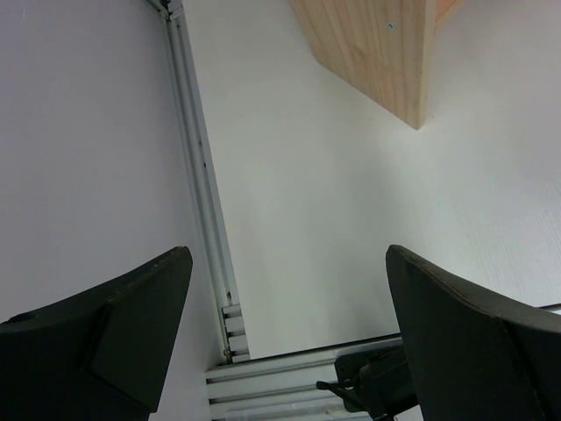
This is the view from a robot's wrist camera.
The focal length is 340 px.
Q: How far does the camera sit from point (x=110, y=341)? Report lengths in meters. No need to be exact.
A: 0.09 m
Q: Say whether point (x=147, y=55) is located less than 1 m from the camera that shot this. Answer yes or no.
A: yes
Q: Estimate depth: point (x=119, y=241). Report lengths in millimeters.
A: 452 mm
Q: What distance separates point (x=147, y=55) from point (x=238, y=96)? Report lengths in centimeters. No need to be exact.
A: 20 cm
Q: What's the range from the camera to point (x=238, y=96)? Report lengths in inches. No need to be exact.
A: 23 in
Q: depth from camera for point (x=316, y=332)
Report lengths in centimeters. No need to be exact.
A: 49 cm
